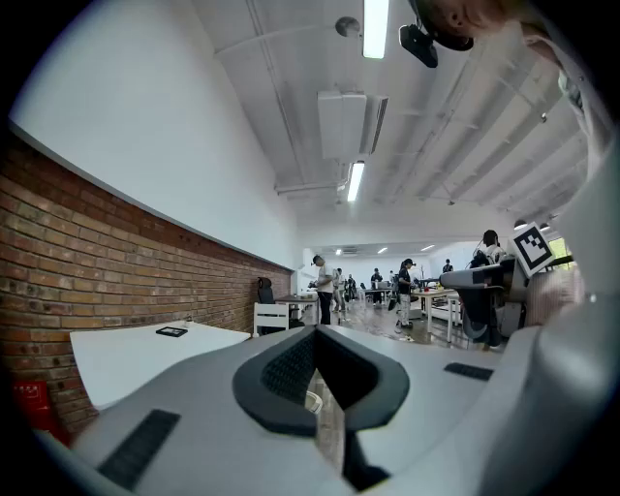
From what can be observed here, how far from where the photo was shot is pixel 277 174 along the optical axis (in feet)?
8.605

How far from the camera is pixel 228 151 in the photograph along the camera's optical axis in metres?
1.169

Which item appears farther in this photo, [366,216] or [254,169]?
[366,216]

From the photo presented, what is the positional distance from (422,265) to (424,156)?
455.3 centimetres

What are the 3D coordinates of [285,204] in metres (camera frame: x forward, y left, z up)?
(3.114, 0.578, 1.015)

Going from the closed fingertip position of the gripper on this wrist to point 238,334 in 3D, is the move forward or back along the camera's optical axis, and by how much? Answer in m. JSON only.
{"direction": "forward", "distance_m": 0.623}

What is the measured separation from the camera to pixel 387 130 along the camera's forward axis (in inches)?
69.43

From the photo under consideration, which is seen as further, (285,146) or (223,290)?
(285,146)

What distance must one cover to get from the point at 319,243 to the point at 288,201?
4.616ft

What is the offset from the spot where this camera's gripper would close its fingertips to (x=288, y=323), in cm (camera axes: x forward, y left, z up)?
(124.3, 23.9, -66.6)

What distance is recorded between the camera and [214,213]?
42.71 inches

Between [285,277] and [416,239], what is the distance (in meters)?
3.796

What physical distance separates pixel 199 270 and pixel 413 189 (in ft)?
15.412

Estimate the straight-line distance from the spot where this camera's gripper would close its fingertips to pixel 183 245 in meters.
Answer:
1.261

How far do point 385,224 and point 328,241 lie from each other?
171.2 cm

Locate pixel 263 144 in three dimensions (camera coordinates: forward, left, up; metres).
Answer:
(1.899, 0.746, 1.635)

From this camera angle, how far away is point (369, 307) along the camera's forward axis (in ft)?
16.484

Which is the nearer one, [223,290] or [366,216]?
[223,290]

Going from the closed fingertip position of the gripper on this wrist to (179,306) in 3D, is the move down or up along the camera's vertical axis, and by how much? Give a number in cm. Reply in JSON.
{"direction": "down", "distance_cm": 35.5}

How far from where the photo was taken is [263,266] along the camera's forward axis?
2276mm

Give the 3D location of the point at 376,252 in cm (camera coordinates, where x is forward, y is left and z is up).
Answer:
(516.0, -240.9, -6.1)

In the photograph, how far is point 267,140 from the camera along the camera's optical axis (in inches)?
72.68

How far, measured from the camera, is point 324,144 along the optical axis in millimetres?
1604

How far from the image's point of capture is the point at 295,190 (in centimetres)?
260.1

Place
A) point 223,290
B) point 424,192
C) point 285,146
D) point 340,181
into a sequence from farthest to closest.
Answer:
1. point 424,192
2. point 340,181
3. point 285,146
4. point 223,290

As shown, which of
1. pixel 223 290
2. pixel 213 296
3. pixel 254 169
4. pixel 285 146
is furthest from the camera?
pixel 285 146

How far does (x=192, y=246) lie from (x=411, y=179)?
4208 mm
